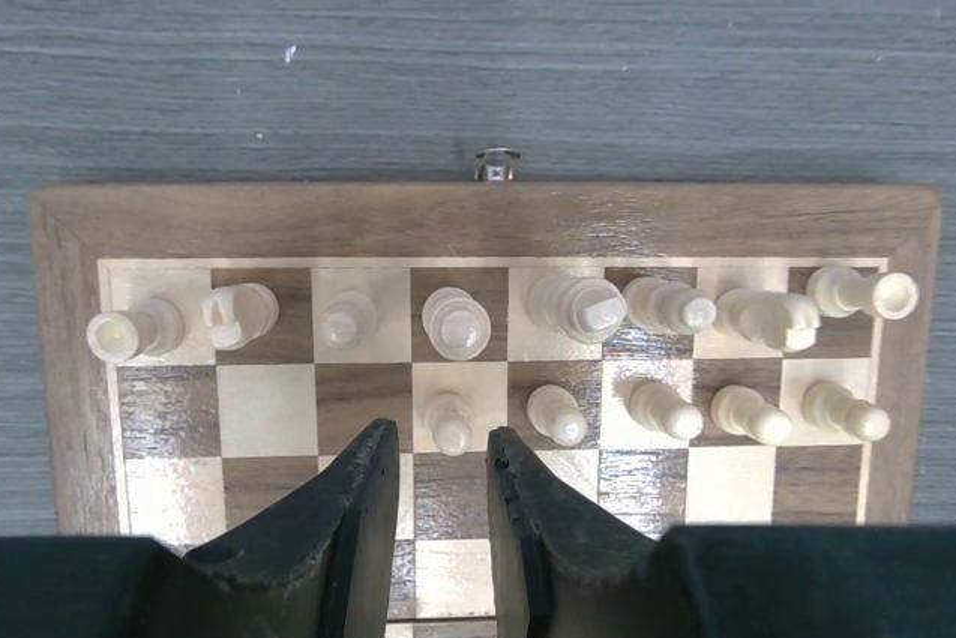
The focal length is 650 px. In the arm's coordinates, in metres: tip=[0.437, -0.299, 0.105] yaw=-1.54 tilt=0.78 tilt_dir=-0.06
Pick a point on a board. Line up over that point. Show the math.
Board: at (191, 431)
Going straight down, the gripper lands at: (426, 403)
Error right in the picture ≈ -0.074 m
Error up in the picture ≈ -0.009 m
Picture right, in the arm's axes = (cos(yaw), sin(yaw)) = (cos(-1.54), sin(-1.54)) = (0.031, -1.000)
Picture up, in the arm's axes = (-sin(yaw), cos(yaw)) = (1.000, 0.031)
Move = error right × picture right + error up × picture up = -0.074 × (0.031, -1.000) + (-0.009) × (1.000, 0.031) = (-0.011, 0.074) m
New position = tip + move = (0.437, -0.299) + (-0.011, 0.074) = (0.426, -0.225) m
Length of the move = √((-0.011)² + 0.074²) = 0.075 m
Lined up already (within 0.02 m)? 0.075 ≥ 0.02, so no
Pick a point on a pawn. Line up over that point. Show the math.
Pawn: at (743, 413)
Going straight down, the gripper lands at: (426, 403)
Error right in the picture ≈ 0.097 m
Error up in the picture ≈ -0.002 m
Picture right, in the arm's axes = (cos(yaw), sin(yaw)) = (cos(-1.54), sin(-1.54)) = (0.031, -1.000)
Picture up, in the arm's axes = (-sin(yaw), cos(yaw)) = (1.000, 0.031)
Move = error right × picture right + error up × picture up = 0.097 × (0.031, -1.000) + (-0.002) × (1.000, 0.031) = (0.001, -0.097) m
New position = tip + move = (0.437, -0.299) + (0.001, -0.097) = (0.438, -0.396) m
Length of the move = √(0.001² + (-0.097)²) = 0.097 m
Lined up already (within 0.02 m)? 0.097 ≥ 0.02, so no
